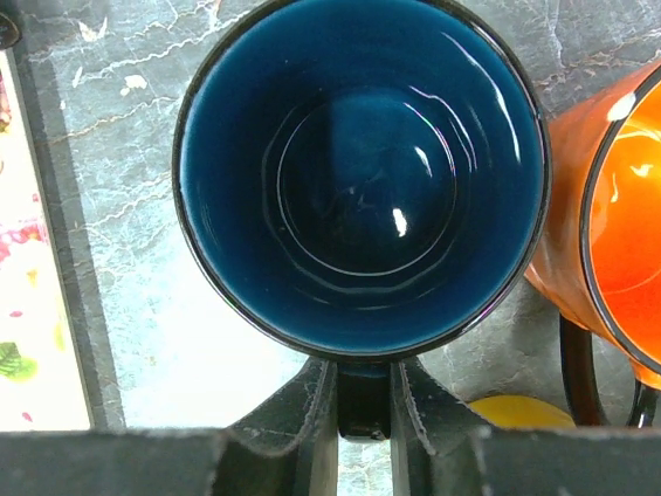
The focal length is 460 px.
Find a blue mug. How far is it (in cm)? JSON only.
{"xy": [357, 176], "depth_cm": 14.3}
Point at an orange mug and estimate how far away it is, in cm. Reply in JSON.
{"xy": [655, 257], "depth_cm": 18.5}
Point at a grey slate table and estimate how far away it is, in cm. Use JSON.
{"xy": [140, 339], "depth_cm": 20.2}
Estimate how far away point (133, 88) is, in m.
0.184
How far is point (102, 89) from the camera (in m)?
0.184
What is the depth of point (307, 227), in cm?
14.6
